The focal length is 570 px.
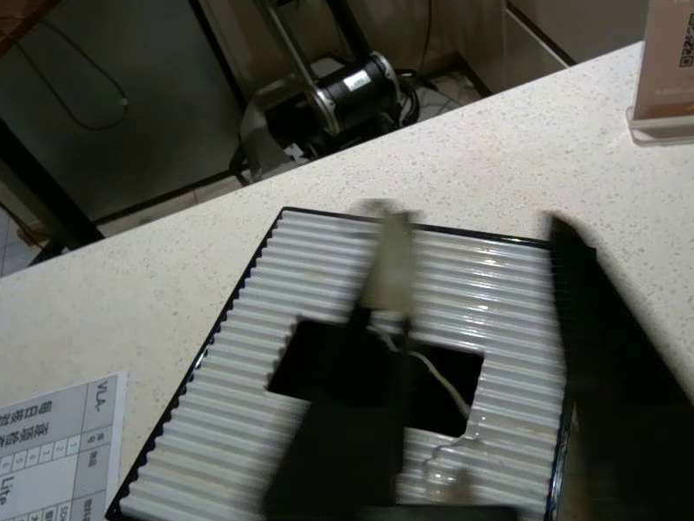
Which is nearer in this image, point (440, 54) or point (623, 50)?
point (623, 50)

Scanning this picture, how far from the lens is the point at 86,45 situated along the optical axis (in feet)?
5.278

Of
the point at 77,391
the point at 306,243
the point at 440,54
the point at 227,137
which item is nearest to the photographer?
the point at 306,243

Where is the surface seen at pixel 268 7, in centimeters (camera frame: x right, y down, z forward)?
(-16.3, -53.8, 125.0)

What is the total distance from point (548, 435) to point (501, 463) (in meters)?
0.017

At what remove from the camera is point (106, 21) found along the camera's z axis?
62.60 inches

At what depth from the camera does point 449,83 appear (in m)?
1.756

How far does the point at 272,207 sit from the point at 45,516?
0.256m

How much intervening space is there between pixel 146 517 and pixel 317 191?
0.329 m

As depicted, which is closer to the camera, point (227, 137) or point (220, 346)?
point (220, 346)

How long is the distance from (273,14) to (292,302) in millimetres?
1175

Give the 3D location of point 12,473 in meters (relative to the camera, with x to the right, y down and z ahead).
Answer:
(-0.201, 0.130, 0.380)

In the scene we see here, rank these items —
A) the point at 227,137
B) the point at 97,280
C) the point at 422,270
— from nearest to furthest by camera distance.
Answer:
the point at 422,270 → the point at 97,280 → the point at 227,137

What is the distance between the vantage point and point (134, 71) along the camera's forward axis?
1.705m

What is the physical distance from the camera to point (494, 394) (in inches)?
7.00

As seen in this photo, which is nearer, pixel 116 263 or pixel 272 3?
pixel 116 263

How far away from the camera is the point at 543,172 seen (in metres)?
0.430

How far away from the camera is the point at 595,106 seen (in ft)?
1.515

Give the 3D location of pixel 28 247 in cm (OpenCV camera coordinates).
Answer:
(-92.4, -3.8, 182.7)

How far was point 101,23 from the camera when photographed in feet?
5.208

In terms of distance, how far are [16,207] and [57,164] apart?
23.9 cm

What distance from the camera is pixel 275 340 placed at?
0.698 ft

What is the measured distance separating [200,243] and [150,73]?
142.6cm
